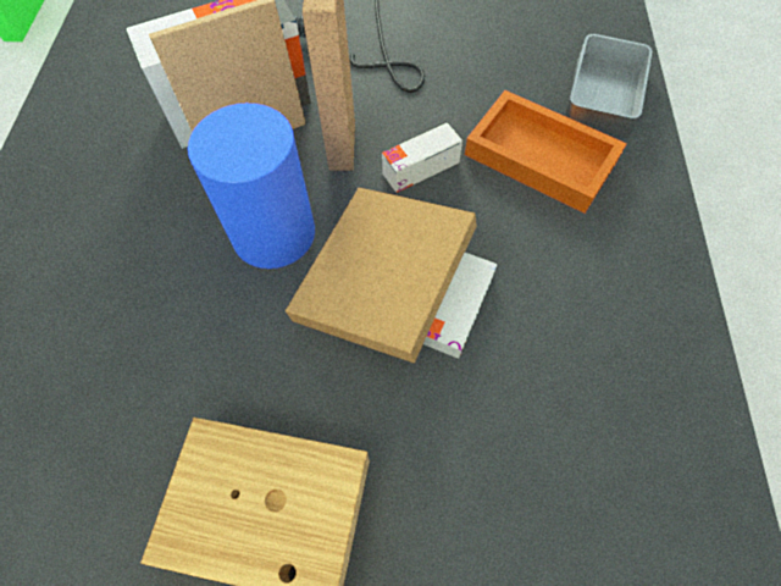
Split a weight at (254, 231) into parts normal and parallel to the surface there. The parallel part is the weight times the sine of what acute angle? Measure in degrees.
Approx. 90°
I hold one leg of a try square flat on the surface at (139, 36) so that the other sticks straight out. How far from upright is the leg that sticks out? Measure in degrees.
Approx. 0°
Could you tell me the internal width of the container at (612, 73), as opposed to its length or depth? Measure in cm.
Approx. 5 cm
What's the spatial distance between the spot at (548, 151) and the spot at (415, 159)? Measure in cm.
Approx. 10 cm
